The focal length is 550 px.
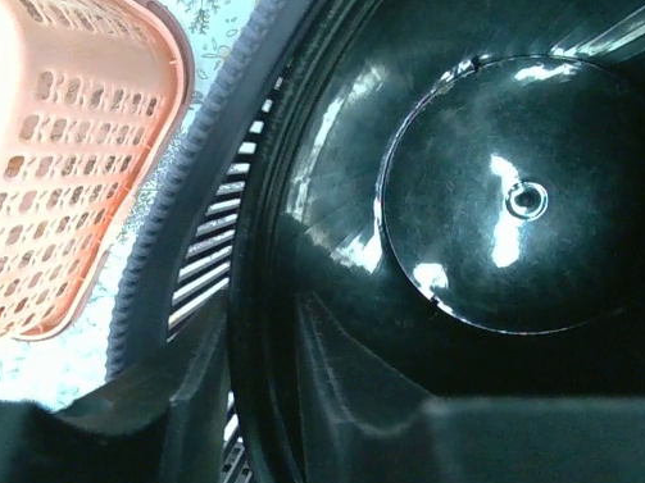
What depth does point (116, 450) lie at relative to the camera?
4.4 cm

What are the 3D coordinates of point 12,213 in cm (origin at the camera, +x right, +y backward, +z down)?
(-16.9, -28.5, -1.5)

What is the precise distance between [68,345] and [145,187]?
15.3cm

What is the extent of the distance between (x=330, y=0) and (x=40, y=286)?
1.087 feet

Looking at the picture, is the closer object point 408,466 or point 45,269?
point 408,466

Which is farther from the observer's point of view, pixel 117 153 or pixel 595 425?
pixel 117 153

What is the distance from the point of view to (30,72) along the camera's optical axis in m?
0.243

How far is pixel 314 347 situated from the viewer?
103mm

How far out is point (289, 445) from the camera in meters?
0.138

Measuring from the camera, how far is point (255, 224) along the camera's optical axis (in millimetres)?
125

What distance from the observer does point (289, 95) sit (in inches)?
4.56

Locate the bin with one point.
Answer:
(510, 201)

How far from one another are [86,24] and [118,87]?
3.9cm

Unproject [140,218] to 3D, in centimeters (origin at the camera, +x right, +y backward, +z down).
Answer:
(-14.2, -41.8, -1.8)

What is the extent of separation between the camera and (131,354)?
118 millimetres

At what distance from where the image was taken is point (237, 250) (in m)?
0.124

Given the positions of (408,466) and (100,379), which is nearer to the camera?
(408,466)

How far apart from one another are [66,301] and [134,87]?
19.0cm
